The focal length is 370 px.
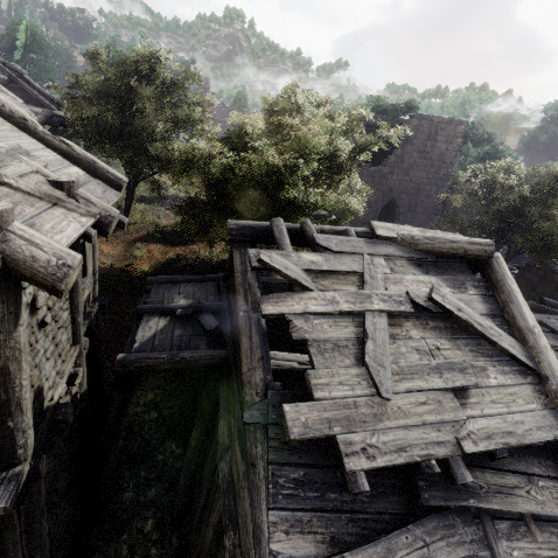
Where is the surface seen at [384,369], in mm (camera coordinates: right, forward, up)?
(1383, 5274, -1185)

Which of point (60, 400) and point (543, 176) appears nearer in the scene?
point (60, 400)

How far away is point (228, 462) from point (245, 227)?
3888 mm

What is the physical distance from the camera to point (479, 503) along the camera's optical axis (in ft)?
16.4

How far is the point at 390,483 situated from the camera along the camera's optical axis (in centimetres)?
503

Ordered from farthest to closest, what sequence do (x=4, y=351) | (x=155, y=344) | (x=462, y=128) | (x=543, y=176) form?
(x=462, y=128) → (x=543, y=176) → (x=155, y=344) → (x=4, y=351)

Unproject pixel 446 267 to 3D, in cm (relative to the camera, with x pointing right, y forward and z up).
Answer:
(311, 739, 24)

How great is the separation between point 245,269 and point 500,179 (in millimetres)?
20404

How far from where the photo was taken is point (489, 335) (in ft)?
21.1

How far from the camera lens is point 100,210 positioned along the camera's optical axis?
6351 millimetres

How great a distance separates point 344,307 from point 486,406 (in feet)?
7.62

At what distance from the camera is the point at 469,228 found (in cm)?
2173

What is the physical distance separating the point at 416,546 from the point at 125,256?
57.2 ft

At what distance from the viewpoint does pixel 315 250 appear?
6.51m

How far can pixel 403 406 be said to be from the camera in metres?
5.10

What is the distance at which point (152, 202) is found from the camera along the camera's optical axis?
24.7 m

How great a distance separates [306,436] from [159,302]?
7.06 meters

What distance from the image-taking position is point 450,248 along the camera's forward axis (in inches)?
291

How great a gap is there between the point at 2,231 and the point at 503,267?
8.09 meters

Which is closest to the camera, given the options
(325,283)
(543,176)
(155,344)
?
(325,283)

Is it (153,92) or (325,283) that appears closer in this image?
(325,283)

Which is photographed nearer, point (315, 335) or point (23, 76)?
point (315, 335)

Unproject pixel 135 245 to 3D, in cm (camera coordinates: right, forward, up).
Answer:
(-775, 1941, 182)
